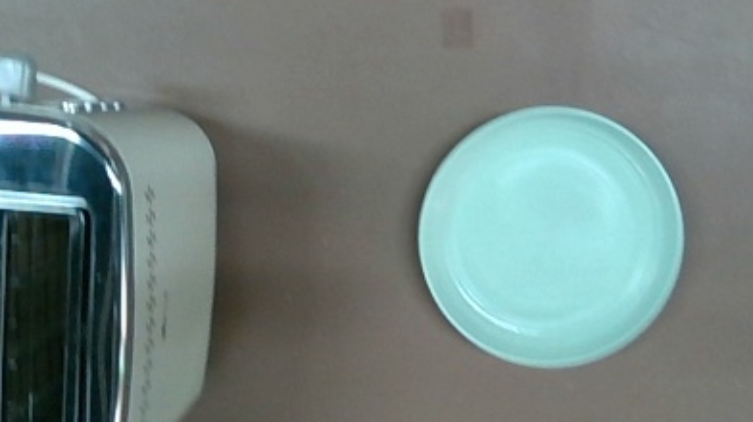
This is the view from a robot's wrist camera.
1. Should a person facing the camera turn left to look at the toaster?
No.
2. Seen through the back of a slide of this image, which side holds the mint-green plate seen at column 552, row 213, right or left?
Left.
